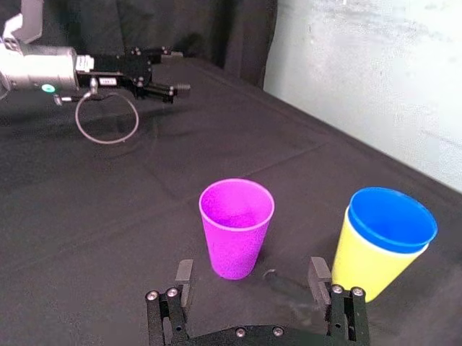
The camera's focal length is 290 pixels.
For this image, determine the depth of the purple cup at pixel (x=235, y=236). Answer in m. 0.222 meters
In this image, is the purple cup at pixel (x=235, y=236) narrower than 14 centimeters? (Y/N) Y
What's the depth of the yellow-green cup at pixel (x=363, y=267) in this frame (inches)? 8.9 inches
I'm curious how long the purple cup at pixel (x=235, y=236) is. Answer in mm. 94 millimeters
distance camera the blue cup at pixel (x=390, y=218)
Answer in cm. 25.0 centimeters
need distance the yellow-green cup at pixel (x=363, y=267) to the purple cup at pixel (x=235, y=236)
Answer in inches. 4.1 inches
